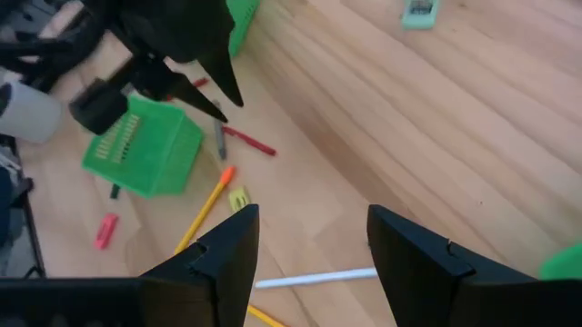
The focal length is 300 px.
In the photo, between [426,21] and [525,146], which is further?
[426,21]

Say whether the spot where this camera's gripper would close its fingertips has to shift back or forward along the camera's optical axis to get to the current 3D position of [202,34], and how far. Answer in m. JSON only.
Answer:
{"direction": "forward", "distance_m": 0.069}

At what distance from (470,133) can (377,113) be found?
0.09 metres

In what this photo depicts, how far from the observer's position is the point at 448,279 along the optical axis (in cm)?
6.2

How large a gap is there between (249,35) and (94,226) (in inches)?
14.31

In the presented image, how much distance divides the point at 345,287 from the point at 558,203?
7.43 inches

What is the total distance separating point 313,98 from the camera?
0.35 m

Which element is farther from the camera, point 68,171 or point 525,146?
point 68,171

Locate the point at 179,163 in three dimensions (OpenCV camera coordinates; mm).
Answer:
(-133, -4, 363)

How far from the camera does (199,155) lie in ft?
1.29

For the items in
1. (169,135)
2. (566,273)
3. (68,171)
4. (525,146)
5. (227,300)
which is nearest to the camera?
(227,300)

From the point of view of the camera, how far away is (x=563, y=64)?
255 millimetres

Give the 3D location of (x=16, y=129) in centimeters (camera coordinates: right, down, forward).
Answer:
(-47.0, -6.4, 50.8)

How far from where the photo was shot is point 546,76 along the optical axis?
10.15 inches

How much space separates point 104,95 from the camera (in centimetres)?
19.8

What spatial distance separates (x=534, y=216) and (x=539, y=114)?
89 millimetres

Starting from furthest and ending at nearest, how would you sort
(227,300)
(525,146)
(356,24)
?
(356,24), (525,146), (227,300)

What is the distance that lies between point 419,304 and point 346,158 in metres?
0.24

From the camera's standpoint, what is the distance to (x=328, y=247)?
0.972 ft

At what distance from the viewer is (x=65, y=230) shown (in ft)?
1.53

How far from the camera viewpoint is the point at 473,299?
0.06m

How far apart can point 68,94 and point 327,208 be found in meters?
0.56

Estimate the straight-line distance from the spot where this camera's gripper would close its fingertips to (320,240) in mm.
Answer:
201

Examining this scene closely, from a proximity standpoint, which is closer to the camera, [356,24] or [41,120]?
[356,24]

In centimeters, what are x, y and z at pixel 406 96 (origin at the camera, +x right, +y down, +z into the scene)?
(12.2, -7.2, 30.3)

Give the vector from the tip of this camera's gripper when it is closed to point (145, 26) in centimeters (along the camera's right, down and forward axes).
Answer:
(-9.8, -10.4, 7.1)

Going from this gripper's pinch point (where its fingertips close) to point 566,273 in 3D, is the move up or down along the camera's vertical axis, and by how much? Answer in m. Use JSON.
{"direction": "down", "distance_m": 0.053}
